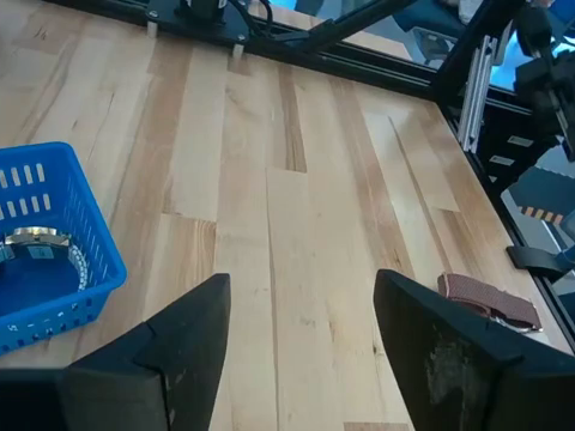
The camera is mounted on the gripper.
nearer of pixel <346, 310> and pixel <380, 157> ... Pixel <346, 310>.
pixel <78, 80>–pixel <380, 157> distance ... 13 inches.
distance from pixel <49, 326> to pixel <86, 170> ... 6 inches.
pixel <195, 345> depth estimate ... 3 inches.
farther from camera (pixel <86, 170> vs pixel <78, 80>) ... Pixel <78, 80>.
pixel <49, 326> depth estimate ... 8 inches.
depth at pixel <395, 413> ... 10 inches.
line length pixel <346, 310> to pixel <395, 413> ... 3 inches.
